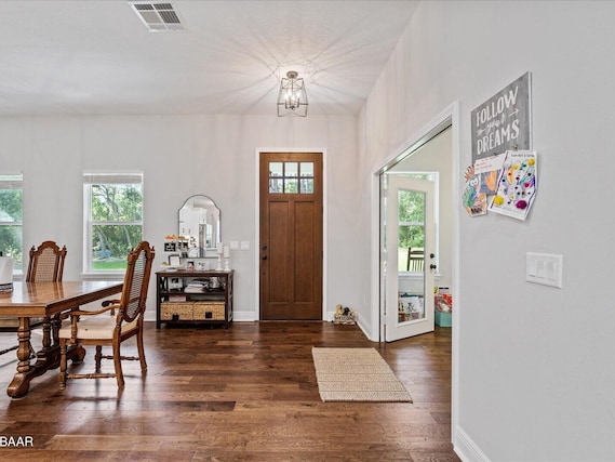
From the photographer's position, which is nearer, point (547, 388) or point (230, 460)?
point (547, 388)

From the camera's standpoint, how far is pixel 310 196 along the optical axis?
5373mm

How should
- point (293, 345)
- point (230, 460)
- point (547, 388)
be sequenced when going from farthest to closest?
point (293, 345)
point (230, 460)
point (547, 388)

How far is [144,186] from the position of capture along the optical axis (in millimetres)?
5255

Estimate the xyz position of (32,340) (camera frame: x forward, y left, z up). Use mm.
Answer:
(4121, 3107, -1235)

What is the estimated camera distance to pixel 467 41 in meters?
2.00

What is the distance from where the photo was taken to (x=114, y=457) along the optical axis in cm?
199

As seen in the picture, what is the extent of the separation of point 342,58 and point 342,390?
118 inches

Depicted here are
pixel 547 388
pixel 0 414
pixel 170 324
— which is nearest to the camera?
pixel 547 388

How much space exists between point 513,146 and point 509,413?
1137 mm

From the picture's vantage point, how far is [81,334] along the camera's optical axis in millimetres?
2842

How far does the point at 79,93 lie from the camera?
4.47 metres

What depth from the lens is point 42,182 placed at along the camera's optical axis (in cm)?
521

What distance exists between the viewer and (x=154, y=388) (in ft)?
9.37

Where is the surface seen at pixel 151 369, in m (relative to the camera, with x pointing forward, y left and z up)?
(3.28, 1.38, -1.23)

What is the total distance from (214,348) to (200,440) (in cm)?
182

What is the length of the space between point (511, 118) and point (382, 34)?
2026 millimetres

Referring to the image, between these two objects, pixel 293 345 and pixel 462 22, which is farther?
pixel 293 345

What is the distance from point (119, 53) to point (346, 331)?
12.9 feet

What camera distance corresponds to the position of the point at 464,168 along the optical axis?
2059mm

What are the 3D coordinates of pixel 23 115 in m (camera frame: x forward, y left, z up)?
(5.17, 4.04, 1.64)

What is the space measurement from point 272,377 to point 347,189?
3006 mm

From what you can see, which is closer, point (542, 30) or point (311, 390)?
point (542, 30)
